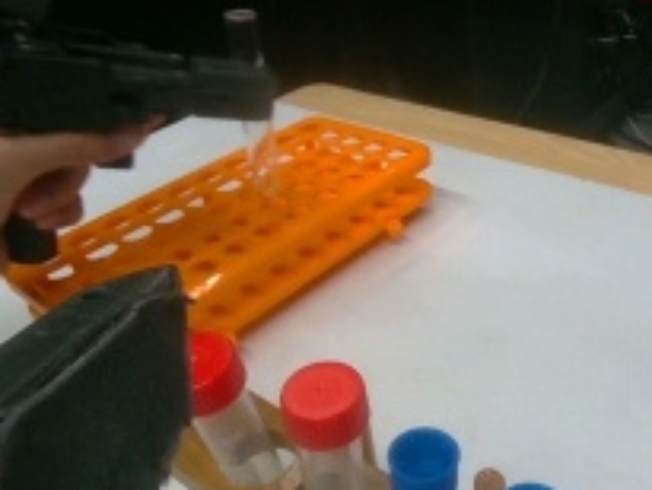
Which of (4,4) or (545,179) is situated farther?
(545,179)

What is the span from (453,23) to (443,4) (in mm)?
49

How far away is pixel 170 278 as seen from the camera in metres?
0.088

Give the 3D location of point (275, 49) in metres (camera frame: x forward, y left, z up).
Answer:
(1.612, 0.107, 0.442)

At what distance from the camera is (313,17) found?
5.504 feet

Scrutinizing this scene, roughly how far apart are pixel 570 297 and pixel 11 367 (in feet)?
1.152

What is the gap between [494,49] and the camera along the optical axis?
63.60 inches

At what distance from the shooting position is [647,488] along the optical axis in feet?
0.881

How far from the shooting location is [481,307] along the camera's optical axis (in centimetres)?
38.9

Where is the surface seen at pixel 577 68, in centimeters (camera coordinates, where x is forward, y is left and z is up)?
(160.6, -60.9, 43.1)

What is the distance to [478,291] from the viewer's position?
401 mm

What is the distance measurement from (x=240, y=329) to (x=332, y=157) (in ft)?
0.467

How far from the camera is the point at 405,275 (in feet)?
1.406

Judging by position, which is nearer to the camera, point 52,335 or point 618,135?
point 52,335

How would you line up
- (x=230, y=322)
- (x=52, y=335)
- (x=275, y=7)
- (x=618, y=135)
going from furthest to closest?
(x=618, y=135), (x=275, y=7), (x=230, y=322), (x=52, y=335)

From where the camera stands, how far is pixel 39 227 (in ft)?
1.179

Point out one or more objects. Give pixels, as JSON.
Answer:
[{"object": "tube", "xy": [259, 151]}]

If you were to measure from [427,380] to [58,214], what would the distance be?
19.7cm
